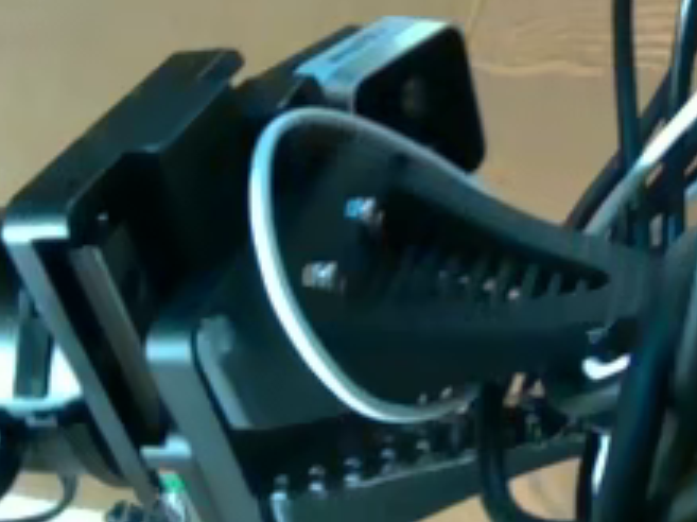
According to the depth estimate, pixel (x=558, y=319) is 173 mm from the camera.
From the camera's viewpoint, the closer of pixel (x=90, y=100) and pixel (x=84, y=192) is pixel (x=84, y=192).
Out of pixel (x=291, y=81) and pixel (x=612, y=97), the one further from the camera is pixel (x=612, y=97).
